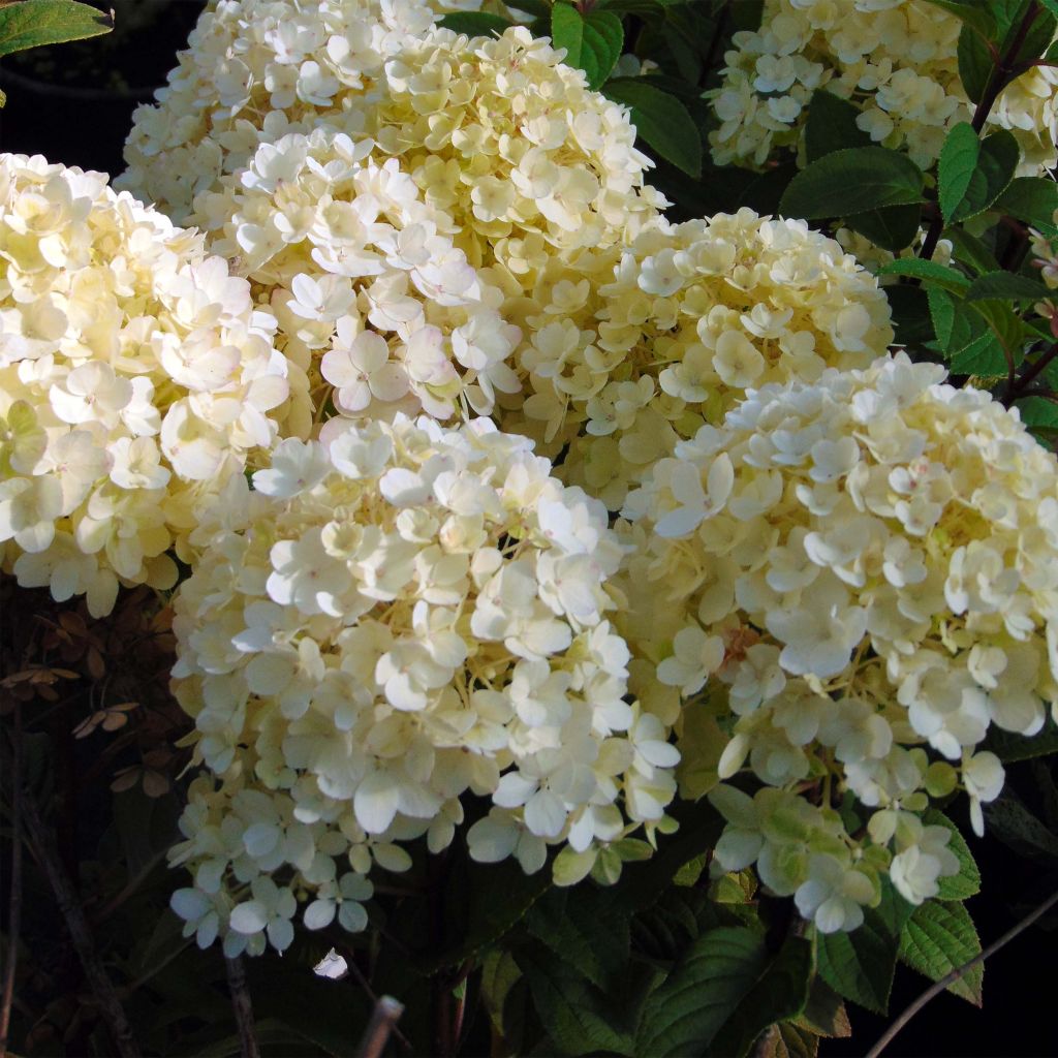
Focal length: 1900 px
Q: Say the depth of the green leaf seen at (852, 184). [mm]
A: About 811 mm.
